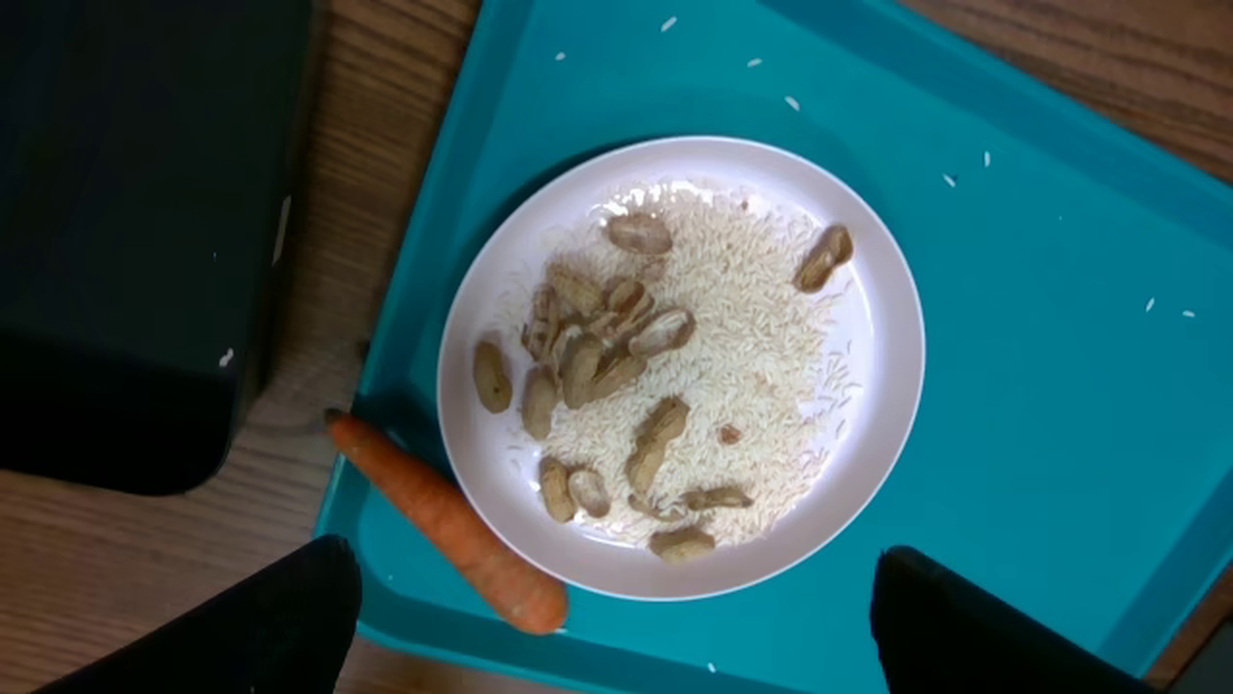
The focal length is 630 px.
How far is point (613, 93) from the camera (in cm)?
21.7
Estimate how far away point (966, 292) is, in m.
0.26
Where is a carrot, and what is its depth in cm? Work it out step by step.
Pixel: (524, 594)
Edges: (326, 414), (561, 626)
Span in the image = √((561 - 326)² + (626 - 414)²) = 316 px
Actual span ≈ 12.5 cm
Distance = focal length · actual span / span in the image = 630 · 12.5 / 316 = 24.9 cm
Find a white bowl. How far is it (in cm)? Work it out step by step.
Pixel: (613, 569)
Edges: (440, 368), (923, 368)
Span in the image = 923 - 440 = 483 px
Actual span ≈ 18.4 cm
Distance = focal length · actual span / span in the image = 630 · 18.4 / 483 = 24.0 cm
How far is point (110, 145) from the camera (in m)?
0.20
